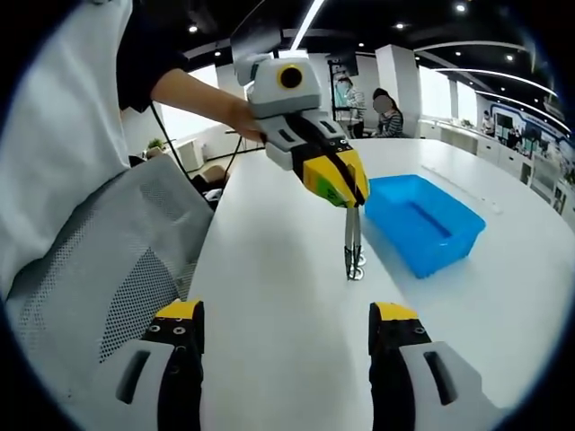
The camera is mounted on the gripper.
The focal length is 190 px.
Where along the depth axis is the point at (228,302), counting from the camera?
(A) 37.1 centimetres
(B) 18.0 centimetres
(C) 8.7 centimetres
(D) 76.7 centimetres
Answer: (B)
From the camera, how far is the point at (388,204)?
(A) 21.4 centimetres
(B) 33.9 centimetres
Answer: (A)
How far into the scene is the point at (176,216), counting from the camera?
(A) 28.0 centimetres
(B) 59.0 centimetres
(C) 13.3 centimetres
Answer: (A)
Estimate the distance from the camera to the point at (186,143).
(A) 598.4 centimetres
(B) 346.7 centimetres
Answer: (B)
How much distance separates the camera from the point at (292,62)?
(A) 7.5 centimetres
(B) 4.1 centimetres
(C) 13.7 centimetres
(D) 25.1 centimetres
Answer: (C)
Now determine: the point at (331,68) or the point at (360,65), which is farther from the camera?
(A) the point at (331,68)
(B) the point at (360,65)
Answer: (B)
